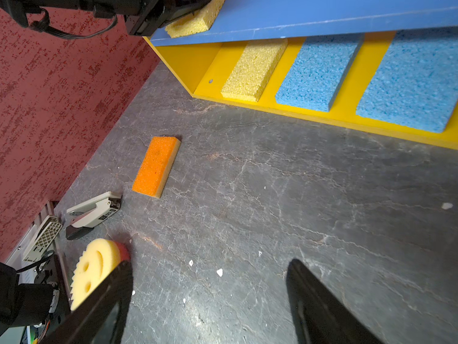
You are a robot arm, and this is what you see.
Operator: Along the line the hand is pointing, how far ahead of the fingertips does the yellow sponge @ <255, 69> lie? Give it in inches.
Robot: 12.7 in
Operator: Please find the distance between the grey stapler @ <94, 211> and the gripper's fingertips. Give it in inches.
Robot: 16.4 in
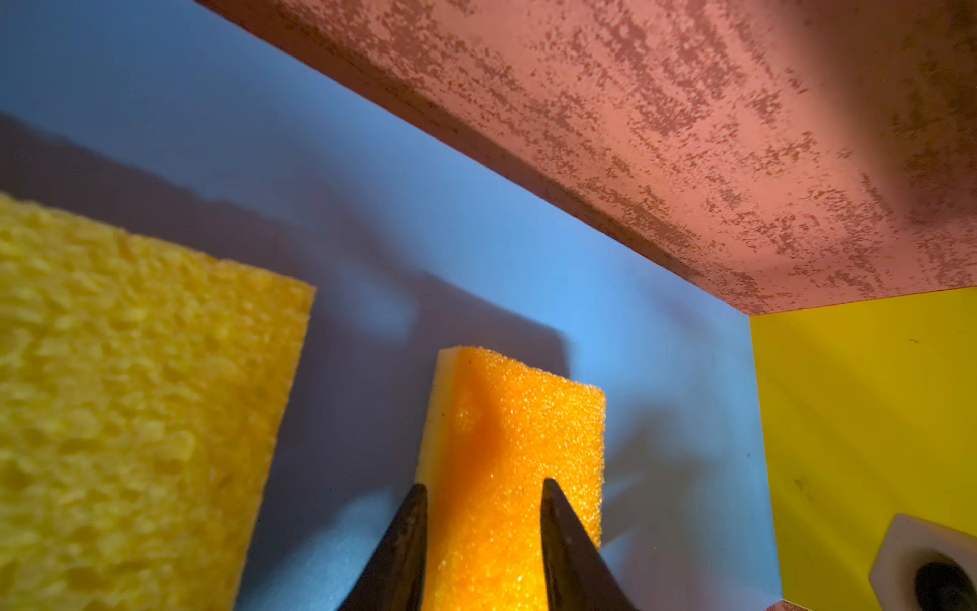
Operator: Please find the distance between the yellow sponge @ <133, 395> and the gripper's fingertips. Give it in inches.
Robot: 3.2 in
